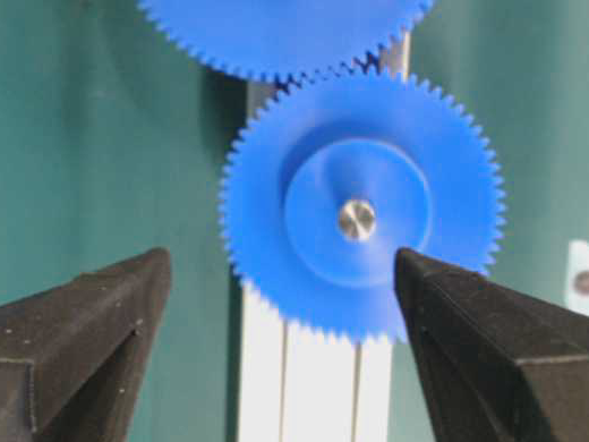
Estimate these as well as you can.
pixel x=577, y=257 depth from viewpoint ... 29 centimeters.
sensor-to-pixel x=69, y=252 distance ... 31 centimeters.
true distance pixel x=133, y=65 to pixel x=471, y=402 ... 21 centimeters.
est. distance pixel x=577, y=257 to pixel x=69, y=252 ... 21 centimeters.
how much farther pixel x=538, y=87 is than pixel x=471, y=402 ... 16 centimeters.
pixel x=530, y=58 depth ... 29 centimeters.
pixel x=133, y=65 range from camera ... 29 centimeters.
